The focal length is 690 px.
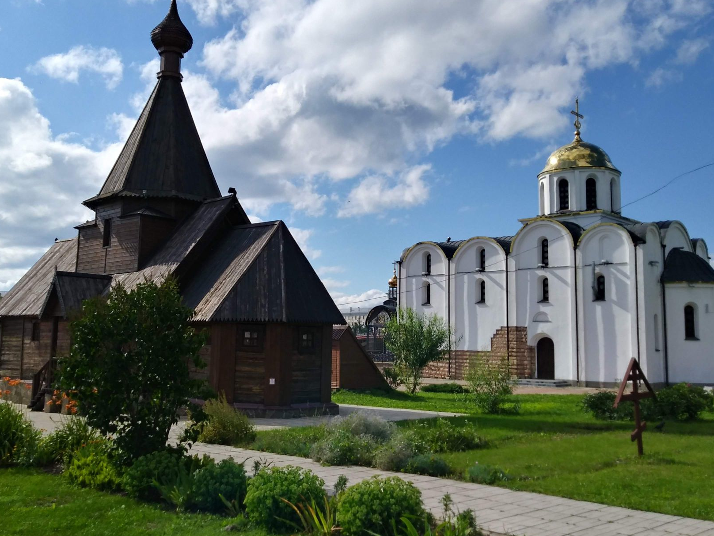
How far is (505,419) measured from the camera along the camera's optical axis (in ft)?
60.4

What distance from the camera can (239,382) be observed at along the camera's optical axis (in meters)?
18.5

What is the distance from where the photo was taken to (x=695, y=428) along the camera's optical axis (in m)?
16.1

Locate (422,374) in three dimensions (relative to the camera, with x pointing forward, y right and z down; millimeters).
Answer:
(37254, 3524, 5739)

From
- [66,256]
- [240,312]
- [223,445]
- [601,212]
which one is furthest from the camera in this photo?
[601,212]

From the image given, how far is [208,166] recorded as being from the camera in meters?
25.3

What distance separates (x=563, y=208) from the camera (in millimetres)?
38025

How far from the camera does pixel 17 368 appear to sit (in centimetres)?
2391

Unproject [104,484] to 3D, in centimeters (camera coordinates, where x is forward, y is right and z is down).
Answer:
(898, -336, 287)

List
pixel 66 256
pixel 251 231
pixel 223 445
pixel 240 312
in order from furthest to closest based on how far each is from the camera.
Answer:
pixel 66 256, pixel 251 231, pixel 240 312, pixel 223 445

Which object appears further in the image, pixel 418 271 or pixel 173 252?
pixel 418 271

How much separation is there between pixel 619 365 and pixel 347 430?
23706 mm

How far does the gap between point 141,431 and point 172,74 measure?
1914cm

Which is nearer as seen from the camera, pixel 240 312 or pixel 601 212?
pixel 240 312

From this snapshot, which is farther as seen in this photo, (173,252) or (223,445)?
(173,252)

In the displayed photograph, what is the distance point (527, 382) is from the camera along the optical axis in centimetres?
3432

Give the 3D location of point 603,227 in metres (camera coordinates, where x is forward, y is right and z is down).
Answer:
(33.27, 11.78, -1.96)

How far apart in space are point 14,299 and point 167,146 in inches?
344

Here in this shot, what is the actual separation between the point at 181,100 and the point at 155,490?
19.8 m

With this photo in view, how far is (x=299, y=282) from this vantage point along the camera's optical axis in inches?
779

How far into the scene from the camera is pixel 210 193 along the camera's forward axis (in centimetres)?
2475

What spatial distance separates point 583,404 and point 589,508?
11.3 meters

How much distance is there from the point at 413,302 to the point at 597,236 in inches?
448
